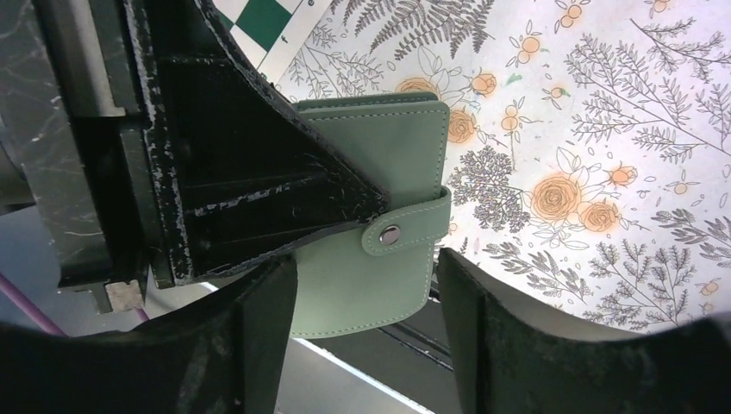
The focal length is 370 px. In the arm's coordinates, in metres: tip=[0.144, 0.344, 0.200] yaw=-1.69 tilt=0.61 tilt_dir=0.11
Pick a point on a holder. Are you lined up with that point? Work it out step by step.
Holder: at (379, 155)
Spot straight below the gripper: (370, 248)
Error right in the picture ≈ 0.004 m
Error up in the picture ≈ 0.040 m
Picture right, in the arm's axes = (cos(yaw), sin(yaw)) = (cos(-1.69), sin(-1.69)) = (-0.119, -0.993)
Picture up, in the arm's axes = (-sin(yaw), cos(yaw)) = (0.993, -0.119)
Move = error right × picture right + error up × picture up = 0.004 × (-0.119, -0.993) + 0.040 × (0.993, -0.119) = (0.039, -0.009) m
Target = tip + move = (0.144, 0.344) + (0.039, -0.009) = (0.183, 0.335) m
Distance to move = √(0.039² + (-0.009)²) = 0.040 m
Lined up (within 0.02 m)? 0.040 ≥ 0.02, so no
